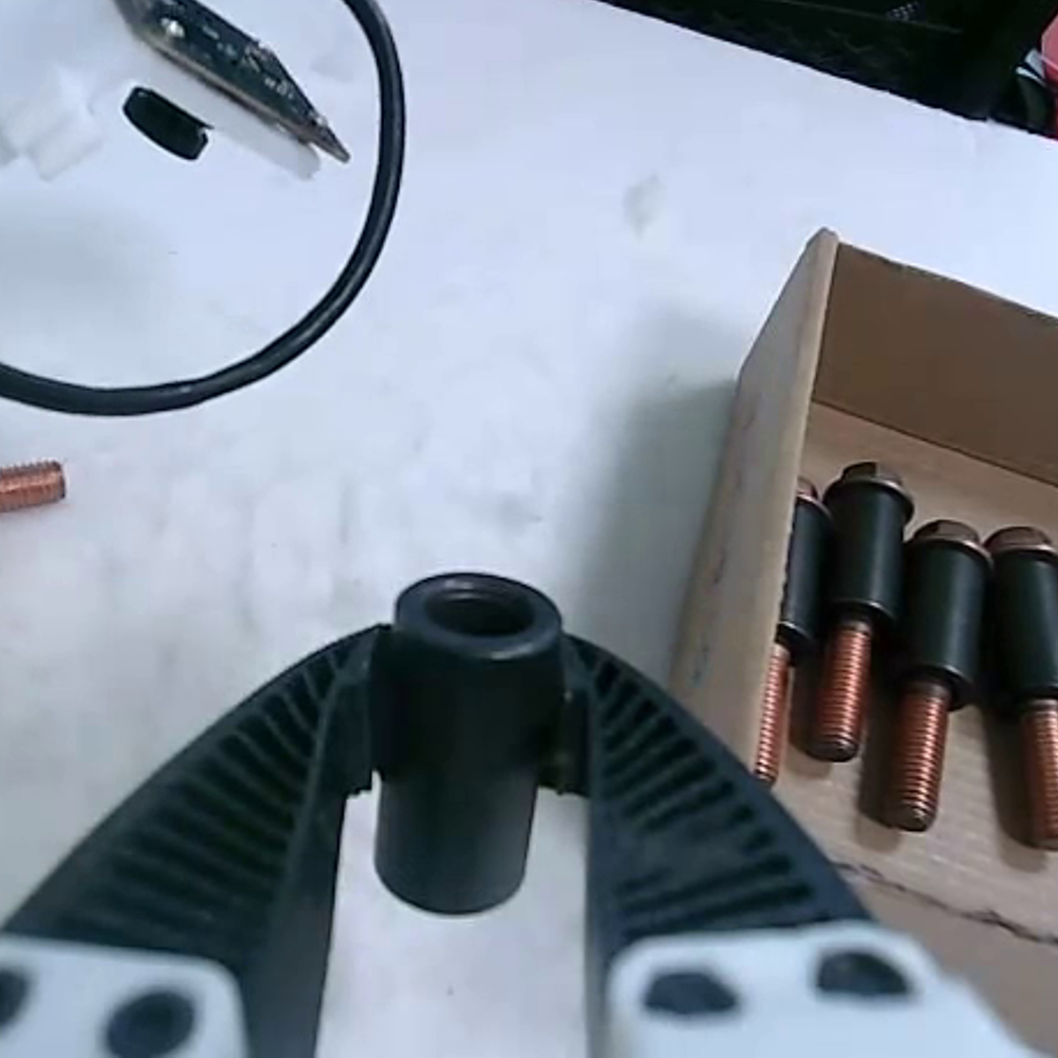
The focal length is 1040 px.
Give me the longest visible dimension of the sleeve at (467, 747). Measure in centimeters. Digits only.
4.2
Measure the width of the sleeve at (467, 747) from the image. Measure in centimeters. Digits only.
2.2
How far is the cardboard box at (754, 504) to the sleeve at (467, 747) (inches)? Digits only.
4.1
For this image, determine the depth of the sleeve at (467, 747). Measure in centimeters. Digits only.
12.1
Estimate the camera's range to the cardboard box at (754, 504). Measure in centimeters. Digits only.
20.4
